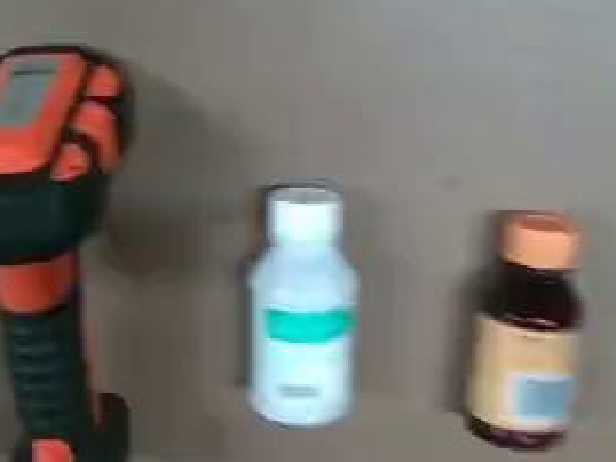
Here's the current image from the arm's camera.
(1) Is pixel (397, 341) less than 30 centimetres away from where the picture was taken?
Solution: no
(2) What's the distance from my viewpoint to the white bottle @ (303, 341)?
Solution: 37.6 centimetres
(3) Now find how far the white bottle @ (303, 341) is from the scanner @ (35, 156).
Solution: 13.6 centimetres
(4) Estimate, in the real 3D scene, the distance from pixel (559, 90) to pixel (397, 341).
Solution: 13.5 centimetres
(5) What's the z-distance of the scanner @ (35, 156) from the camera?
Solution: 31.4 centimetres
